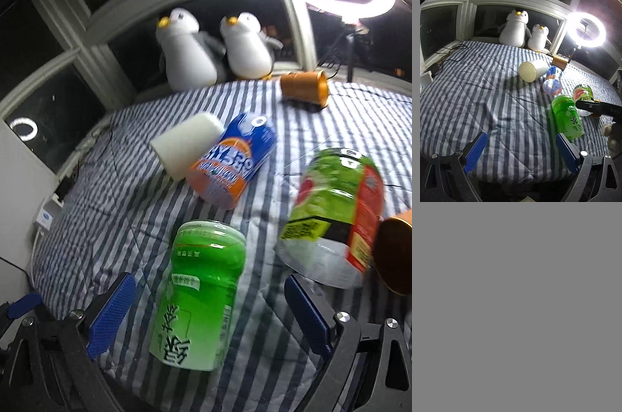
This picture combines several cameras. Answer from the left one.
- camera-to-striped quilt at <351, 132> distance (cm): 23
- the spot at <339, 83> camera depth (cm): 31
- z offset the spot at <153, 133> from the red-green bottle at <331, 216> (cm): 31
